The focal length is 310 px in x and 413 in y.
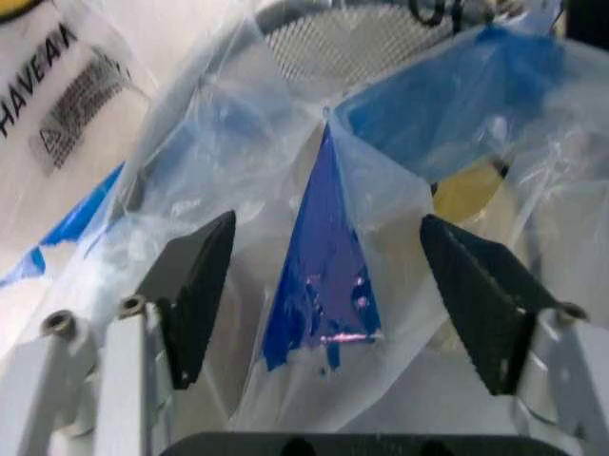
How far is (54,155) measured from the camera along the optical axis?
318 millimetres

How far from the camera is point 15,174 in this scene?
29.2 centimetres

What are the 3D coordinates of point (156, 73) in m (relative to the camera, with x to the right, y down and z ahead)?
(-0.181, -0.148, 0.379)

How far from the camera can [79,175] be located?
0.347 metres

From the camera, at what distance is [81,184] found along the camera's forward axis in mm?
353

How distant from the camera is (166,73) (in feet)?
1.282

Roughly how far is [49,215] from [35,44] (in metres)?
0.130

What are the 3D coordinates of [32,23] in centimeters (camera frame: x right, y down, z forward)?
(-24.2, -14.1, 27.3)

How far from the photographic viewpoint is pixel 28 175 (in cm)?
30.1

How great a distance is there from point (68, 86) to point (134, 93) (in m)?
0.070

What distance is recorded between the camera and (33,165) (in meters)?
0.304

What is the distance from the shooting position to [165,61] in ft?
1.254

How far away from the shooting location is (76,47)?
30.7cm

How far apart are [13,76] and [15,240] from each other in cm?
12.2

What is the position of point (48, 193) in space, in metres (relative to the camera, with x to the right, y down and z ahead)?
(-0.270, -0.031, 0.323)
